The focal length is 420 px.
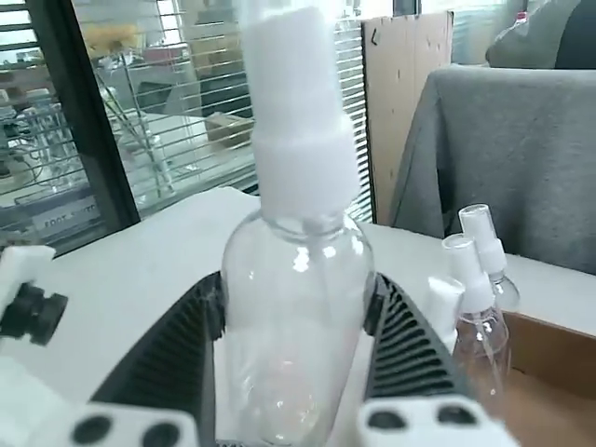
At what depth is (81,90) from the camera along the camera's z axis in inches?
25.19

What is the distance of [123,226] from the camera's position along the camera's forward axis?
73.1 centimetres

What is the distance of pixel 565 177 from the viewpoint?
1.379 ft

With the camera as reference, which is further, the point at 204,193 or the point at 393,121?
the point at 393,121

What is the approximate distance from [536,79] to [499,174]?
105 millimetres

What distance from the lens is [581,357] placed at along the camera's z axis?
0.961ft

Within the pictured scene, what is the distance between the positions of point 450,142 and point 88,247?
537mm

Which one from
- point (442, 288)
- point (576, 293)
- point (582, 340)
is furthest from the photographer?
point (576, 293)

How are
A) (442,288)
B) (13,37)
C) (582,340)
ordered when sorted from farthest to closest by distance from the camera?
(13,37)
(582,340)
(442,288)

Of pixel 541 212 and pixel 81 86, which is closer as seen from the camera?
pixel 541 212

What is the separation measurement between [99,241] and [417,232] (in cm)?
47.8

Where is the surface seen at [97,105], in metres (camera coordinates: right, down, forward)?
(-0.325, -0.184, 0.655)

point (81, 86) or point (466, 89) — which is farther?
point (81, 86)

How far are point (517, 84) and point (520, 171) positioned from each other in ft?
0.297

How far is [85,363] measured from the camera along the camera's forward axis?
405 millimetres

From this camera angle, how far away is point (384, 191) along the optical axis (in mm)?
1184

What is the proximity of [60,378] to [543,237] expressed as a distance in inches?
19.94

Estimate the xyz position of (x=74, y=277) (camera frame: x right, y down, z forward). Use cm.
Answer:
(-30.8, 7.0, 55.8)

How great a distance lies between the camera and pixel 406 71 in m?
1.079

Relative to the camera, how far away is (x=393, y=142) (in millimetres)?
1132

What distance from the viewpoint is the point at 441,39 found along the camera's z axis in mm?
1096

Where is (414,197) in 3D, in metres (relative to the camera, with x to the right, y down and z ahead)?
(0.143, -0.034, 0.557)

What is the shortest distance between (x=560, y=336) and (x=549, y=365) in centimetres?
2.8
